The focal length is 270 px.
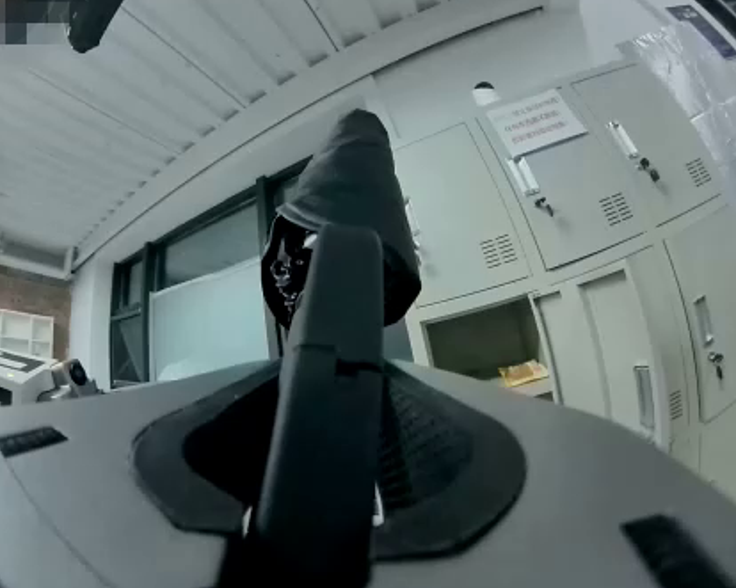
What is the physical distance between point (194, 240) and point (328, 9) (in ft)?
7.171

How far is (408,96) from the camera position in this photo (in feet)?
3.726

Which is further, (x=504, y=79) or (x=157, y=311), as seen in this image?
(x=157, y=311)

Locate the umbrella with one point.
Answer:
(356,182)

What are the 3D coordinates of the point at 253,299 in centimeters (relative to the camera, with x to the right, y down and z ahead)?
(-78.7, 5.9, 177.2)

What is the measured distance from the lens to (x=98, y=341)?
7.569ft

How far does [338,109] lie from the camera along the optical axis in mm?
1289

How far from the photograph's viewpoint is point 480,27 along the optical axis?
3.225 feet

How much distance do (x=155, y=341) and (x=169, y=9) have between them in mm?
2670

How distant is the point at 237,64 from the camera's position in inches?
41.52

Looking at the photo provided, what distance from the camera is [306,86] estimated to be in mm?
1245

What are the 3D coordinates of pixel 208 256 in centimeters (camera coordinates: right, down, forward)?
(-136.4, -27.4, 205.0)

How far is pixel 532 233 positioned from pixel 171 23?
5.884ft

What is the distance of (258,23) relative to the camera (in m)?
0.854

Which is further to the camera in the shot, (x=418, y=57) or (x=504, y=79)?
(x=418, y=57)

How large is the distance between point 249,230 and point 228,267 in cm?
35.2

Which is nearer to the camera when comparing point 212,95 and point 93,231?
point 212,95

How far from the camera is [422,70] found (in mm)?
1109
